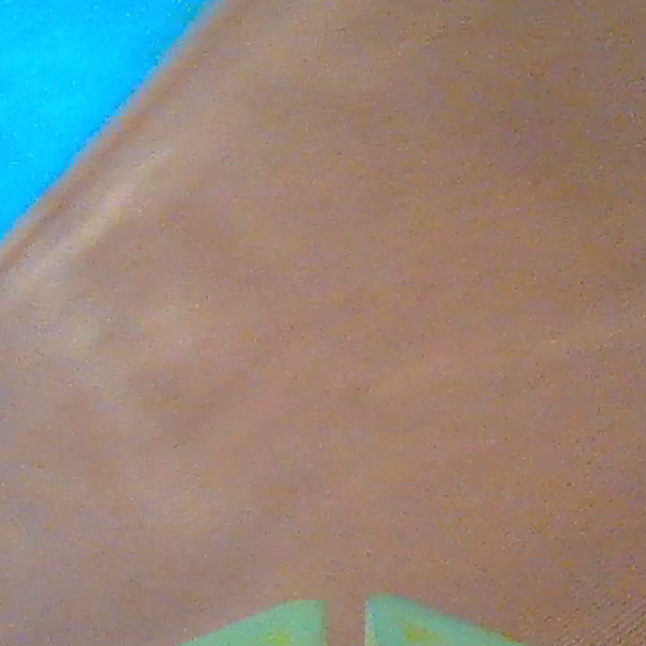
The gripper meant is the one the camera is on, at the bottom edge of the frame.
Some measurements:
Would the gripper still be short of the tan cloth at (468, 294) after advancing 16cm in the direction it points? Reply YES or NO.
NO.
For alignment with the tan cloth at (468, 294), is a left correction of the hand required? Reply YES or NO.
NO.
